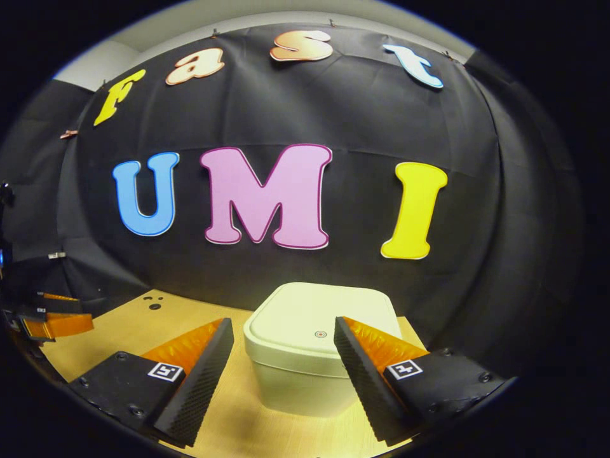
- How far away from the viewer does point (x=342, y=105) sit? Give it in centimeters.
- 42.8 cm
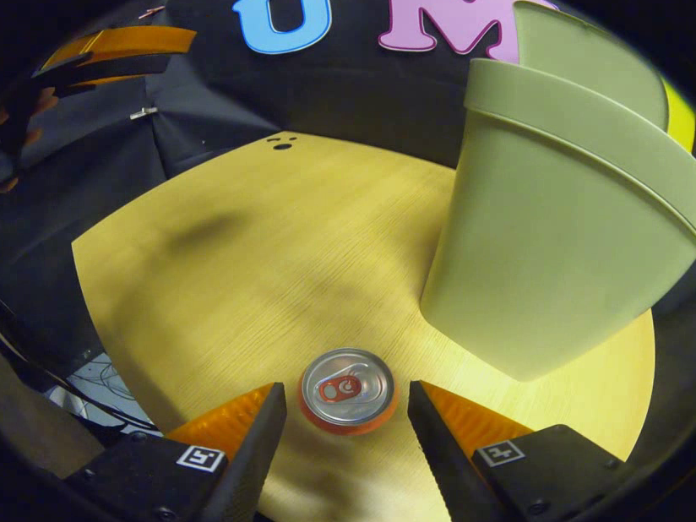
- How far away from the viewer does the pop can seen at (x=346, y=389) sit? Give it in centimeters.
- 12.9 cm
